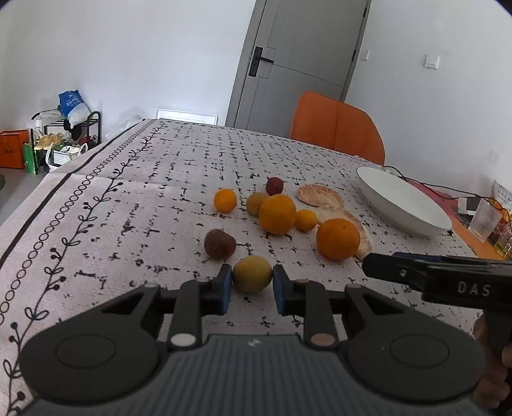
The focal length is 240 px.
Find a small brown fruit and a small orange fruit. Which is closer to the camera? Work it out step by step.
Small brown fruit: at (219, 244), depth: about 18.1 cm
Small orange fruit: at (338, 239), depth: about 20.7 cm
Compare the depths: 18.1 < 20.7
Closer to the camera: small brown fruit
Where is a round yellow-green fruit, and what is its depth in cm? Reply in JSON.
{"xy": [253, 270], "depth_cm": 14.7}
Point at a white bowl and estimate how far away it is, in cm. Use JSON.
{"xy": [404, 212], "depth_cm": 28.5}
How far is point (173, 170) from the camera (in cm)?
29.2
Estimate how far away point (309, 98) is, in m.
0.81
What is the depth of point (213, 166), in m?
0.33
